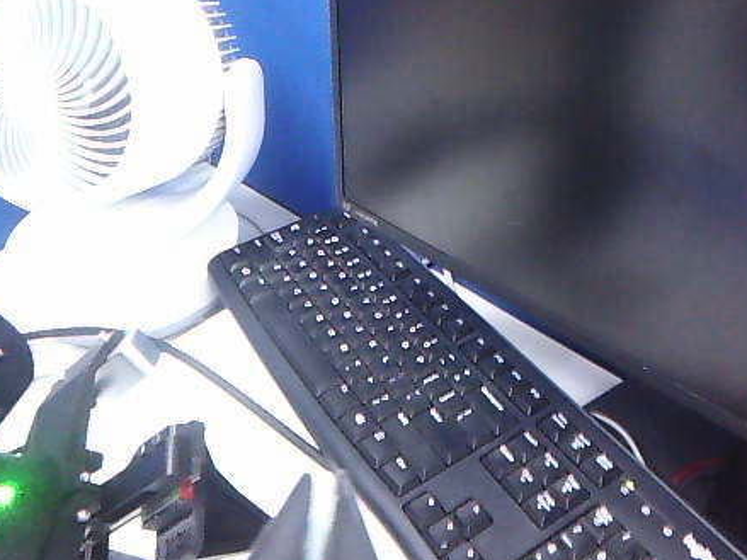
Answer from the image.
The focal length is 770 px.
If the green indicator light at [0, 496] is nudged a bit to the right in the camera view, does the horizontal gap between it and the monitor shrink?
yes

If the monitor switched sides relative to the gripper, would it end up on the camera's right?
no

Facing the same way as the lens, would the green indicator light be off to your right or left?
left

